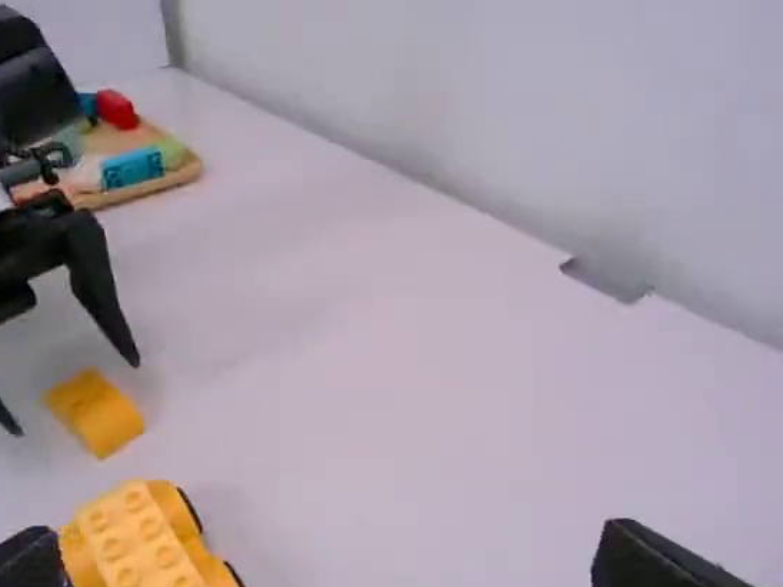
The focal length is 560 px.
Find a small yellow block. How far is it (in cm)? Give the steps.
Pixel: (105, 420)
Opposite edges: (72, 434), (116, 390)
Span in the image = sqrt((116 - 72)^2 + (434 - 390)^2) = 62 px
Actual span ≈ 3.3 cm
Distance from the camera = focal length * actual span / span in the image = 560 * 3.3 / 62 = 29.8 cm
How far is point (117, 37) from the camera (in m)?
0.819
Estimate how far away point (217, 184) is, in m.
0.573
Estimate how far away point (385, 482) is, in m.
0.304
